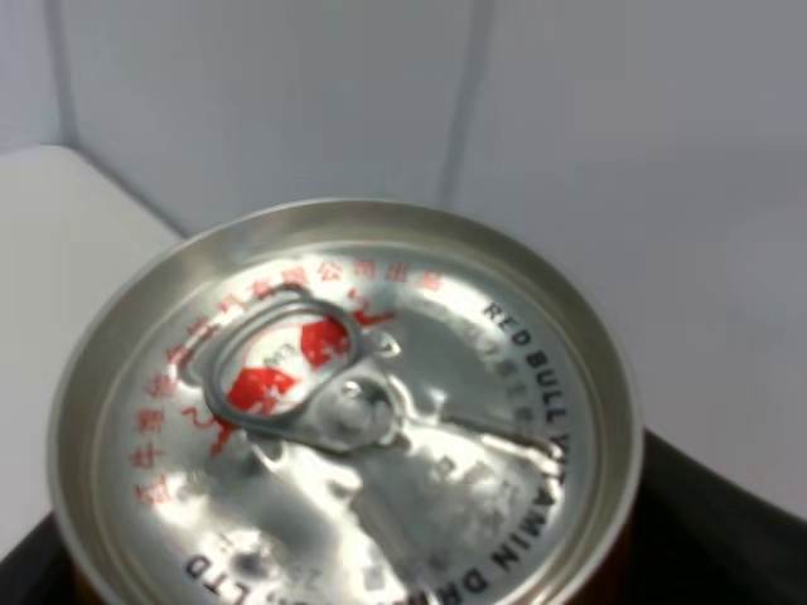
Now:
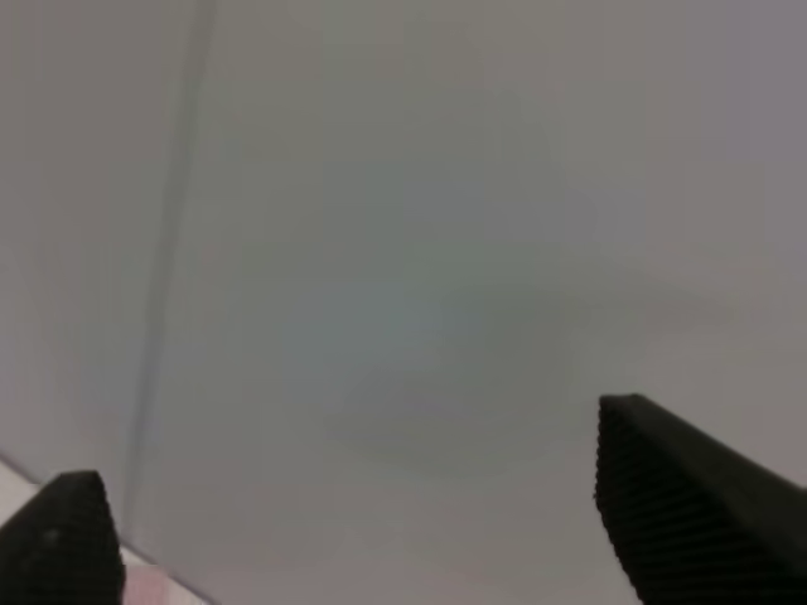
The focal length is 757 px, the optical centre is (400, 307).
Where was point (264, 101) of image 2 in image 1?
out of view
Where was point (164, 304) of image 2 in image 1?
[463, 140]
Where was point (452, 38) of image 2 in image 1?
out of view
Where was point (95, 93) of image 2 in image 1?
out of view
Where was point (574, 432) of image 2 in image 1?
out of view
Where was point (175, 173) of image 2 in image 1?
out of view
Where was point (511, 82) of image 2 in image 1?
out of view
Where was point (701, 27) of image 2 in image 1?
out of view
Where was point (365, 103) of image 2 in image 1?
out of view
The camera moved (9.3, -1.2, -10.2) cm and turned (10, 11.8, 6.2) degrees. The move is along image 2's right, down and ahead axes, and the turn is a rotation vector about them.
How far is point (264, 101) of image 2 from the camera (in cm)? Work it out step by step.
Same point in image 1: out of view, so can't triangulate
Depth by eye: about 38.6 cm
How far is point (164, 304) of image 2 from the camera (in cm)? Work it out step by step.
Same point in image 1: (463, 140)
Lens distortion: small
With the camera's turn undone = (463, 140) rotated by (-10, -11.8, -6.2) degrees = (296, 277)
Parallax in x = 296 - 164 = 132 px
Pixels from centre = 296 - 400 = -104 px
Depth = (focal length * move right - pixels from centre * move ahead) / parallax = (757 * 9.3 - (-104) * (-10.2)) / 132 = (7040.1 - 1060.8) / 132 = 5979.3 / 132 = 45.3 cm
